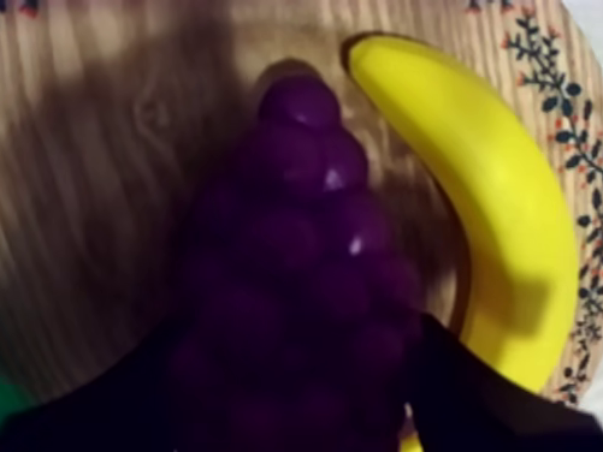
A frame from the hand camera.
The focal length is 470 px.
**Find the distance between the spot at pixel x=571, y=168 and the camera.**
0.127 m

**please estimate depth for the spot at pixel x=514, y=323**
0.113 m

**Guess how far the spot at pixel x=497, y=23 is from the lens.**
0.107 m

**What's the distance from my viewpoint to the spot at pixel x=70, y=197?**
0.101 m

**What is the depth value of the spot at pixel x=29, y=165?**
0.096 m

